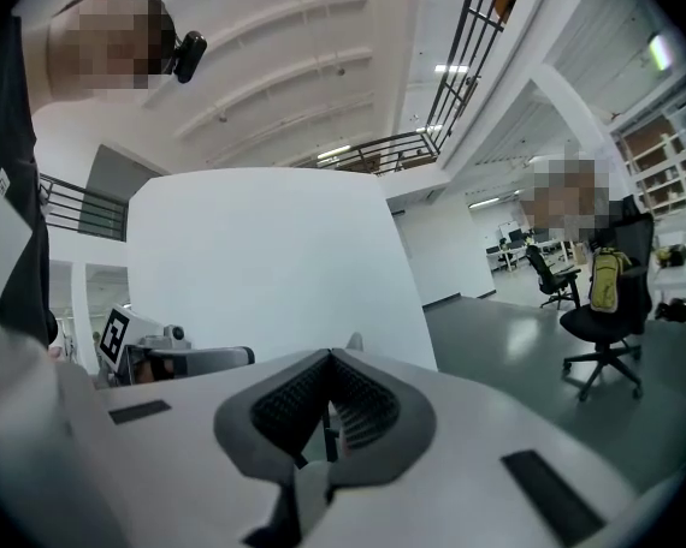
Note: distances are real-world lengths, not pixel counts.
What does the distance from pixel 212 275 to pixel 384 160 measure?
3719mm

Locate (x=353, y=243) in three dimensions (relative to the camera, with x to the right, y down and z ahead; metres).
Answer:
(0.089, -0.264, 1.550)

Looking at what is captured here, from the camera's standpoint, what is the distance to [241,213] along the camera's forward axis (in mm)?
1628

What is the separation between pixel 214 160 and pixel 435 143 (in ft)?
21.044

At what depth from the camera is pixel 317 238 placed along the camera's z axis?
156.9 centimetres

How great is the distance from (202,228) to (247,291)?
0.921 meters

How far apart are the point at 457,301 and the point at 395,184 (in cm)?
301.1

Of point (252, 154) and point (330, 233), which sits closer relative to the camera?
point (330, 233)

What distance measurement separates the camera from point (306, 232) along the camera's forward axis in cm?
157.7

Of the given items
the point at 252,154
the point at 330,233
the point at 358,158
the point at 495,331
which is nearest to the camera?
the point at 330,233

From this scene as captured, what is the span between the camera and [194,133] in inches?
127.28

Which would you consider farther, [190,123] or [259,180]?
[190,123]

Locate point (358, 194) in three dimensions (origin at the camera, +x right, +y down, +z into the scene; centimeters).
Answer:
(14.3, -72.8, 156.7)

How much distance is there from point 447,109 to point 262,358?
4.738 meters

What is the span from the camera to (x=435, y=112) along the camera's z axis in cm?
253.2

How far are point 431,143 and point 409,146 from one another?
1.496ft

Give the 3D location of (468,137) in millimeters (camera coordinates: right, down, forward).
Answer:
(1826, -1904, 1914)

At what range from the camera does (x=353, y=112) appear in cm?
438.5

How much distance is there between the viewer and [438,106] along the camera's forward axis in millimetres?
2473

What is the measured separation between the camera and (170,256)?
166.8 cm

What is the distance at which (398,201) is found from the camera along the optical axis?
333.0 cm

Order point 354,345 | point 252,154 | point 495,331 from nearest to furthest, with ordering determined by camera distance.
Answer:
point 354,345, point 495,331, point 252,154
